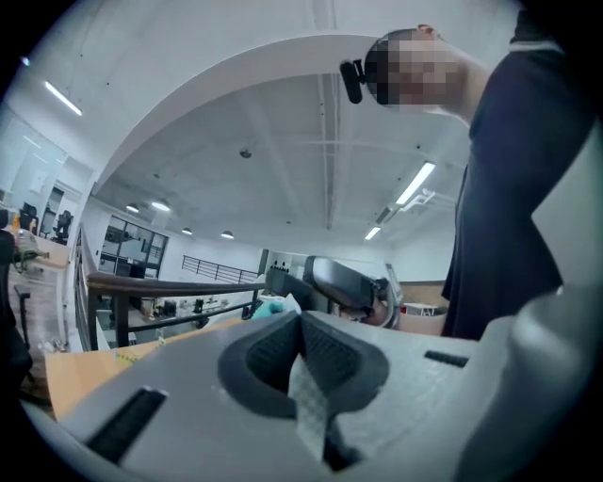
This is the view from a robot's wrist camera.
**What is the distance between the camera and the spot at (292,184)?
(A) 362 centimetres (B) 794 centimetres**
(A)

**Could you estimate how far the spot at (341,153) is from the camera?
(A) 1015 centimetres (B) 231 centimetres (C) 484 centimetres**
(B)

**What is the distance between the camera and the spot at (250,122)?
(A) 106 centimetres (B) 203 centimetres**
(B)

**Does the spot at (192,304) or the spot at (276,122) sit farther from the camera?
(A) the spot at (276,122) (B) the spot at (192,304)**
(B)

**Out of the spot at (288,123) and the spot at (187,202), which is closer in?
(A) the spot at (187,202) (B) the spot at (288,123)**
(B)

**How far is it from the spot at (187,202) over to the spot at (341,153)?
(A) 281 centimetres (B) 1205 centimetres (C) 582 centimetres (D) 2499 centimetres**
(C)

